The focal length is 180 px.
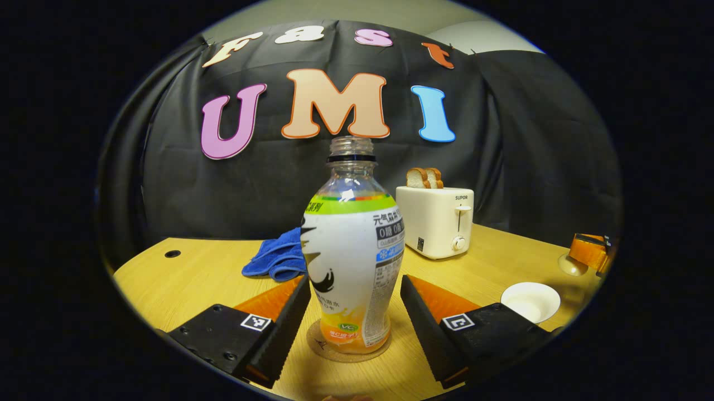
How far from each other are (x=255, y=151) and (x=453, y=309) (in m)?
0.655

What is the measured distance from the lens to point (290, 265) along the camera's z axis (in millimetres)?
262

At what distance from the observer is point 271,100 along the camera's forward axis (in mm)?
478

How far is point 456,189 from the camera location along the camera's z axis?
1.161ft

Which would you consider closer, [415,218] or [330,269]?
[330,269]

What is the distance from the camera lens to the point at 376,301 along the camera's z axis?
0.332 ft

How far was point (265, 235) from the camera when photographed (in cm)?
57.0

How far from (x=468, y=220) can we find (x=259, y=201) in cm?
62.7

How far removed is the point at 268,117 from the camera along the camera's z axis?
492 millimetres

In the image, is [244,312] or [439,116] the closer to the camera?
[244,312]

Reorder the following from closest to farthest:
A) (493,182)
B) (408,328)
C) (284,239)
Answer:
(408,328)
(284,239)
(493,182)

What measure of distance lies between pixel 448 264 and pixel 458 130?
671 millimetres

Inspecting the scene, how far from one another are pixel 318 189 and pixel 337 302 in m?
0.521

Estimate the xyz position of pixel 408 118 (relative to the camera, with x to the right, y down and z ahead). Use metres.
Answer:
(0.194, -0.386, 0.615)

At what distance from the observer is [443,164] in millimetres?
661

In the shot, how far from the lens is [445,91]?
0.620 m

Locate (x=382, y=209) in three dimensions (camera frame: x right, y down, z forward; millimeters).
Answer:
(13, 3, 97)

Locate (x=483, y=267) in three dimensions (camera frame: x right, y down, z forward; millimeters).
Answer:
(262, 151, 289)

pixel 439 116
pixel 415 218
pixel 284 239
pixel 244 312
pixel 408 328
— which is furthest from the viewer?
pixel 439 116

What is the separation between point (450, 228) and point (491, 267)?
14.0 centimetres

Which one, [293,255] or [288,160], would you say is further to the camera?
[288,160]

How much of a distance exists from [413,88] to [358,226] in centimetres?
80.4

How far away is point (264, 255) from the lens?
0.288m
